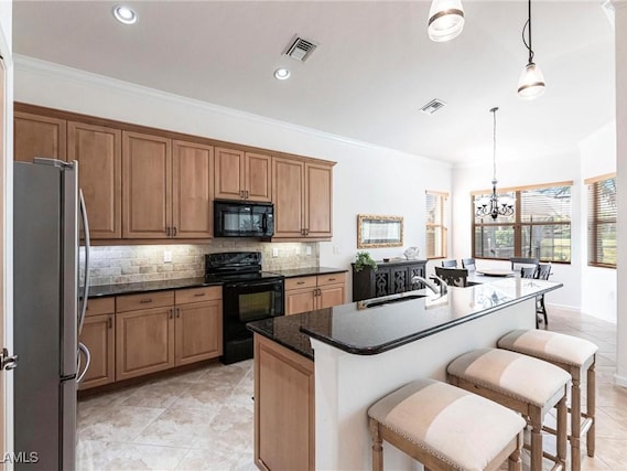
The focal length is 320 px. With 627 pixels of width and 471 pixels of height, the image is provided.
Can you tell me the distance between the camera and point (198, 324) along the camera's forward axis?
327cm

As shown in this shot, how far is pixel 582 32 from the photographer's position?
3302mm

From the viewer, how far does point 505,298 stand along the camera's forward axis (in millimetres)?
1978

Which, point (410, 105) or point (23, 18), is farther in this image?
point (410, 105)

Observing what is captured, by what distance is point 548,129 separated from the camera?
17.7ft

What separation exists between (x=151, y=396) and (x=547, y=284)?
3395 millimetres

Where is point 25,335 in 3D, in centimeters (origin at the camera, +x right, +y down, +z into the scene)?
(-141, 49, 158)

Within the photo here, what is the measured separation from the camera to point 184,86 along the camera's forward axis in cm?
355

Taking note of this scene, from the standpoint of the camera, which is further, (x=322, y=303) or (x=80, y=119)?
(x=322, y=303)

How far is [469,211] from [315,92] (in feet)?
16.6

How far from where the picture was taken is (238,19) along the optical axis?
2755 millimetres

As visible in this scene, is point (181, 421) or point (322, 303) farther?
point (322, 303)

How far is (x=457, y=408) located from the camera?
1.23 meters

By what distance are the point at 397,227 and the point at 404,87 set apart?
2.81m

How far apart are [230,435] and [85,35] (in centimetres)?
340

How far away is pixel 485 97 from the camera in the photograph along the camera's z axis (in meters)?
4.53

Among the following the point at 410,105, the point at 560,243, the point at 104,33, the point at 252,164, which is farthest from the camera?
the point at 560,243

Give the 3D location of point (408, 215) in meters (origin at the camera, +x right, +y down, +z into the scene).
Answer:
(1.92, -0.40, 6.50)

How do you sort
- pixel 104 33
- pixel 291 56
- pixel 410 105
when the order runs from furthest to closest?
pixel 410 105, pixel 291 56, pixel 104 33

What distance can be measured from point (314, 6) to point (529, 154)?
5.77 meters

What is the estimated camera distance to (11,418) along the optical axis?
56.3 inches

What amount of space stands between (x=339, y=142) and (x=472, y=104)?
2038mm

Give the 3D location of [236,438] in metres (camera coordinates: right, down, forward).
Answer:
(-0.53, 1.40, 2.23)
